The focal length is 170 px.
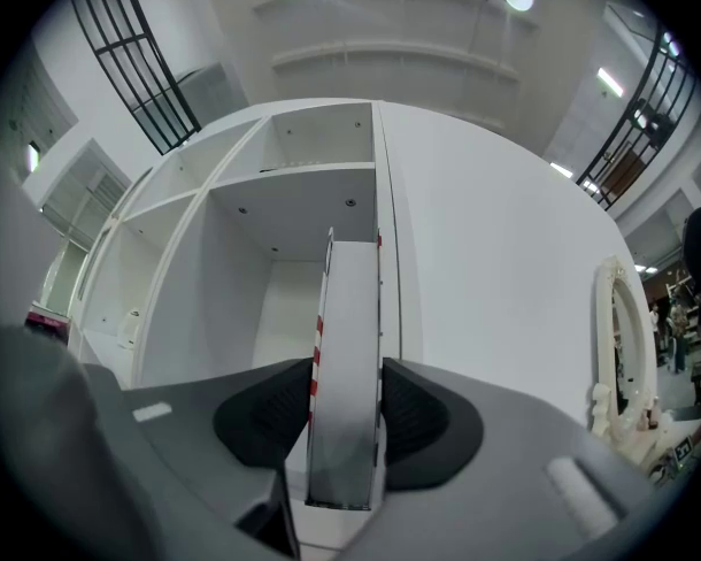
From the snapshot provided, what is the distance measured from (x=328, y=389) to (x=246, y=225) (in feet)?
1.09

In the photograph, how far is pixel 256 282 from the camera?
0.37 metres

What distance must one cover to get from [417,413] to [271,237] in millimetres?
371

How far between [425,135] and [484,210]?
17.45 inches

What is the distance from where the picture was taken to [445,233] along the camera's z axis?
384 millimetres

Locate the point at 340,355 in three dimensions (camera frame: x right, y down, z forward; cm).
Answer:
(-0.7, 5.3, 11.6)

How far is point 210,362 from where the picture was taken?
0.828ft

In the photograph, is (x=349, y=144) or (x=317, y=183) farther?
(x=349, y=144)

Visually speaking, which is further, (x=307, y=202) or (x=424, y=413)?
(x=307, y=202)

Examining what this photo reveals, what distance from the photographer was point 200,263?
238 millimetres

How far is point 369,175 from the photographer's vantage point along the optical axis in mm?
215

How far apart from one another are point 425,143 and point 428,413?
80.1 centimetres

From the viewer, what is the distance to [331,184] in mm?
230

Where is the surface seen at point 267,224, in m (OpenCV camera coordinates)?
(-0.161, -0.107, 0.306)

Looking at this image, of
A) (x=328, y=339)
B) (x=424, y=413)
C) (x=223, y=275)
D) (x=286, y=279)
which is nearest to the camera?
(x=424, y=413)

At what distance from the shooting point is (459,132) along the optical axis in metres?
0.57

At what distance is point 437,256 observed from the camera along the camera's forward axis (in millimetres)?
365

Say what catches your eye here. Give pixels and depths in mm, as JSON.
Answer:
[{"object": "book", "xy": [348, 366], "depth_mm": 114}]
